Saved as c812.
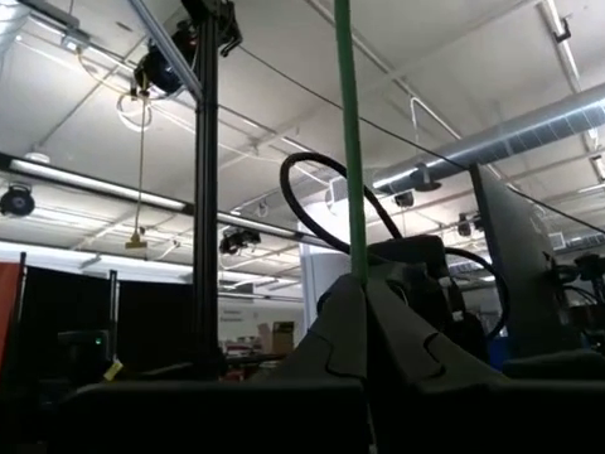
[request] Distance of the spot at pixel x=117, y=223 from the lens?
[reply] 4.48m
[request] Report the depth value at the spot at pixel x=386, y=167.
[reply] 4.16m
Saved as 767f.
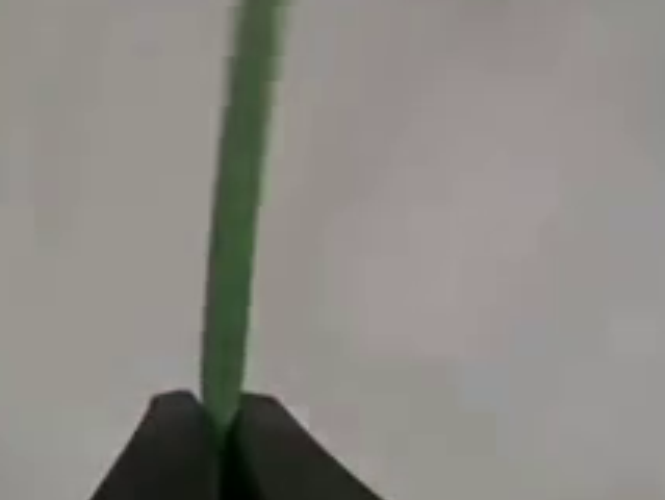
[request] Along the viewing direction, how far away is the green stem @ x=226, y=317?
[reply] 0.23m
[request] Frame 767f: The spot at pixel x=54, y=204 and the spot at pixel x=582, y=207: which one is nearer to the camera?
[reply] the spot at pixel x=54, y=204
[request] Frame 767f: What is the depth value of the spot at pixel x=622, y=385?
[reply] 0.26m
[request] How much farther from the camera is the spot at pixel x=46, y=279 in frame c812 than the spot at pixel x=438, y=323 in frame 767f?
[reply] 1.75m
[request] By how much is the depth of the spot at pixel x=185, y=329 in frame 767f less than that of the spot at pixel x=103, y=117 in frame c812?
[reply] 2.85m
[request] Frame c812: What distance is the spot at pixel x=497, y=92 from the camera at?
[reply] 3.34m
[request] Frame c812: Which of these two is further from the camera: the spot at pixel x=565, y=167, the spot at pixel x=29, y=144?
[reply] the spot at pixel x=565, y=167
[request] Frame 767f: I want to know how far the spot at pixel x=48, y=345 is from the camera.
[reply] 0.22m
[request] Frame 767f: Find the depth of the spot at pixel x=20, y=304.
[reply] 0.22m
